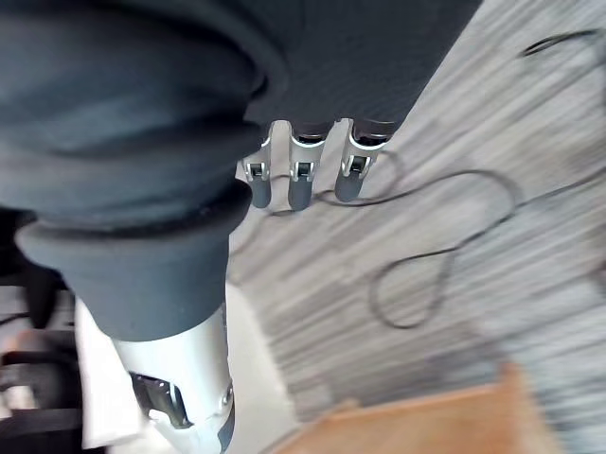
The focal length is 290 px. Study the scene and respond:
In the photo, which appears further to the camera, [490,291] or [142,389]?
[490,291]

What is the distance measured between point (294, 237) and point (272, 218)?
11.5 centimetres

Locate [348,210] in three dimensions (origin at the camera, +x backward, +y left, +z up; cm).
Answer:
(-74.6, -13.9, 7.6)

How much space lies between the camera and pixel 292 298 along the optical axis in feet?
2.846

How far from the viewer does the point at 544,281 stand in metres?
0.481

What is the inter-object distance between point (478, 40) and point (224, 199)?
0.729 meters

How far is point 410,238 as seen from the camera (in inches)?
25.08

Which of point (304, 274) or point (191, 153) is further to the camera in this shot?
point (304, 274)

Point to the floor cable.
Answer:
[426, 285]

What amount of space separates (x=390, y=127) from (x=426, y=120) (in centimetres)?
60.5

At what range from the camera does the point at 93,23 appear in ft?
0.099

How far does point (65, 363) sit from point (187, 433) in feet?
4.056

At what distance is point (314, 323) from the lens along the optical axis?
810 millimetres

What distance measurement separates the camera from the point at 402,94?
64 millimetres

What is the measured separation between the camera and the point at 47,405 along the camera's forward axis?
850 millimetres

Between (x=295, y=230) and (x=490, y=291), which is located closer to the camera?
(x=490, y=291)

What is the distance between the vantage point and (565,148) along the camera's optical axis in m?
0.465

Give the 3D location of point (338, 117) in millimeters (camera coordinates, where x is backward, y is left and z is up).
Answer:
(-65, -10, 28)
